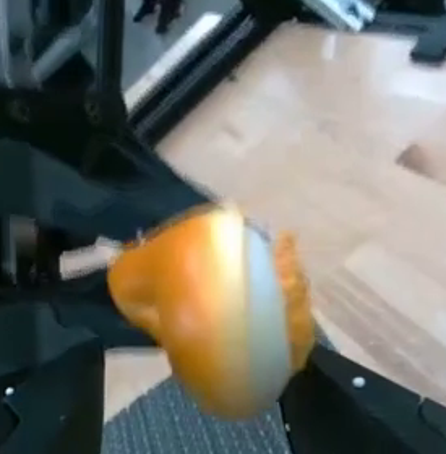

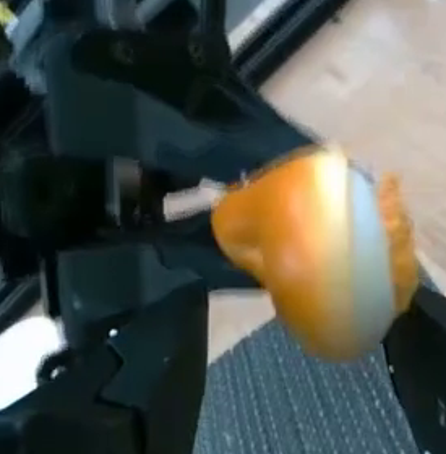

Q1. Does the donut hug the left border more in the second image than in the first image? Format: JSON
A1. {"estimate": "no"}

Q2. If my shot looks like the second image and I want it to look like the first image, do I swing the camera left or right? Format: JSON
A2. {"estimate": "right"}

